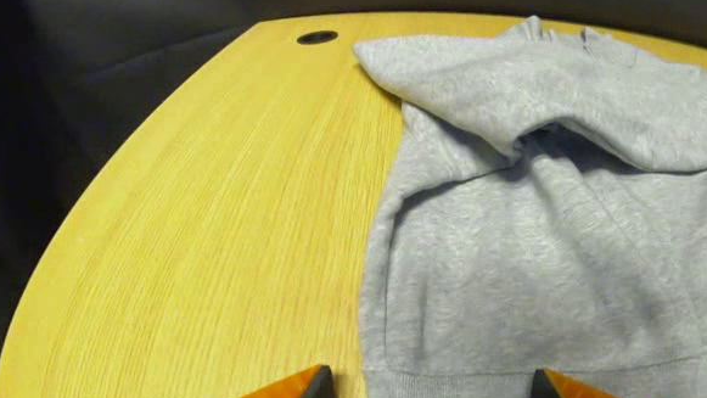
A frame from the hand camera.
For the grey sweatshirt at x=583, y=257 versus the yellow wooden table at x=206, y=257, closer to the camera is the grey sweatshirt.
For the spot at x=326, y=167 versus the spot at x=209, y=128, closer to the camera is the spot at x=326, y=167.
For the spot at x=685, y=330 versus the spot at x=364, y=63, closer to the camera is the spot at x=685, y=330.
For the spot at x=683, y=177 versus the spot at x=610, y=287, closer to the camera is the spot at x=610, y=287.
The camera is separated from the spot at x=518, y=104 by 201 mm.
